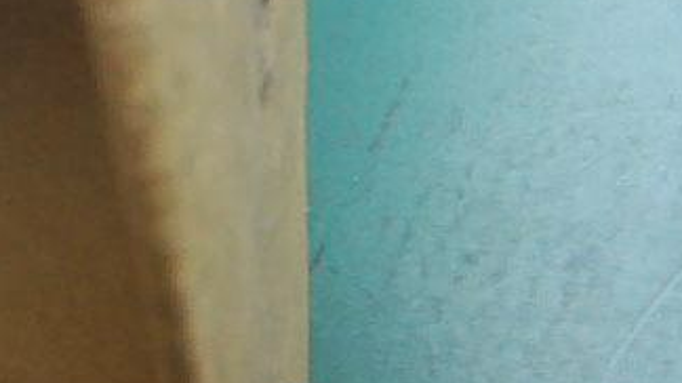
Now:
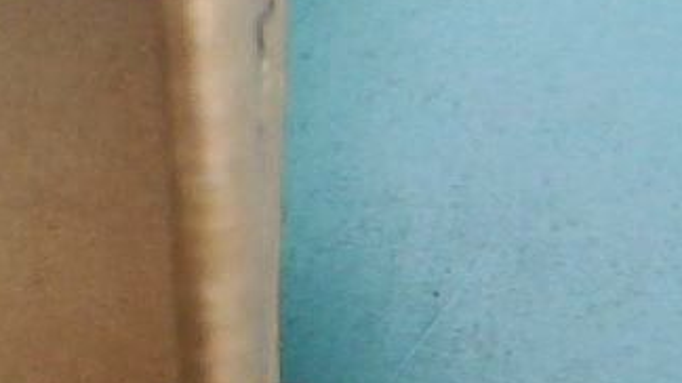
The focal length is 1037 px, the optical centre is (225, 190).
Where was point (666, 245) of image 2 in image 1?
out of view
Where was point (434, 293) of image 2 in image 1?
[679, 220]
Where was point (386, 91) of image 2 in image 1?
out of view
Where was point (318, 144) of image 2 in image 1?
[498, 38]
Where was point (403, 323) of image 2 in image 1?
[632, 260]
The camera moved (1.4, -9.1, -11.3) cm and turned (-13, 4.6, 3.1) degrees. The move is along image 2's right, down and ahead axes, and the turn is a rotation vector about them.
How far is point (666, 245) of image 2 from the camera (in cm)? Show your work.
In image 1: out of view, so can't triangulate
Estimated depth ≈ 35.8 cm
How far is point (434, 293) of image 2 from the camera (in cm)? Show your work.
In image 1: (679, 220)
Lens distortion: small
With the camera's turn undone = (679, 220) rotated by (13, -4.6, -3.1) degrees = (586, -38)
Shift in y = -38 − 293 = -331 px
Pixels from centre = -38 − 190 = -228 px
Depth = (focal length × move down − pixels from centre × move ahead) ÷ shift = (1037 × (-9.1) − (-228) × (-11.3)) ÷ (-331) = (-9436.7 − 2576.4) ÷ (-331) = -12013.1 ÷ (-331) = 36.3 cm
